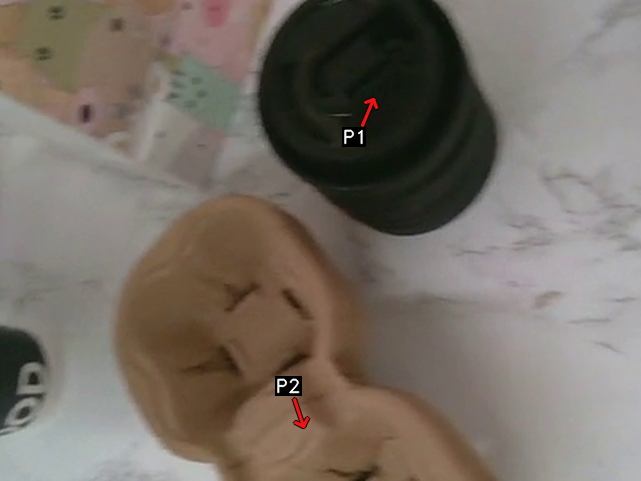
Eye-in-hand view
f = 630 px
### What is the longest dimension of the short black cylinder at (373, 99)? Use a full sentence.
The estimate for the length of the short black cylinder at (373, 99) is 11.6 cm.

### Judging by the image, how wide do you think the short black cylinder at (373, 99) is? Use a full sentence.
The breadth of the short black cylinder at (373, 99) is about 8.2 cm.

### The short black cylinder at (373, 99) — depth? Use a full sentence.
The short black cylinder at (373, 99) sits 23.7 cm from the camera.

